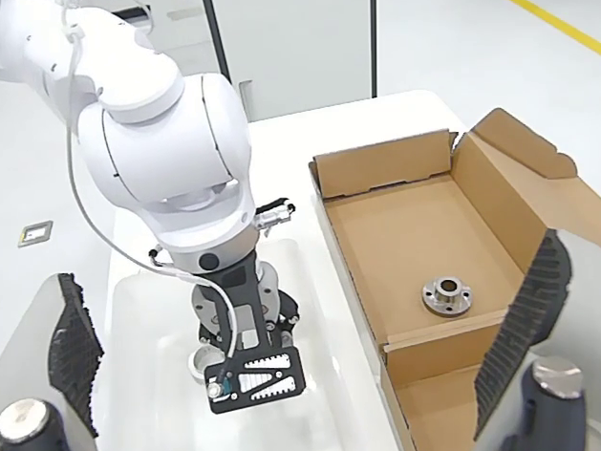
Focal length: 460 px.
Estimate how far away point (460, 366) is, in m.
0.468
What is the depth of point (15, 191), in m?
1.982
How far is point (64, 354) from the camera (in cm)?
9.1
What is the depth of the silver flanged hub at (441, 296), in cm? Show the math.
Physical size ~ 5.6 cm
Opposite edges: (422, 296), (471, 296)
Size in the image = 471 - 422 = 49 px
Distance = focal length * physical size / size in the image = 460 * 5.6 / 49 = 52.6 cm
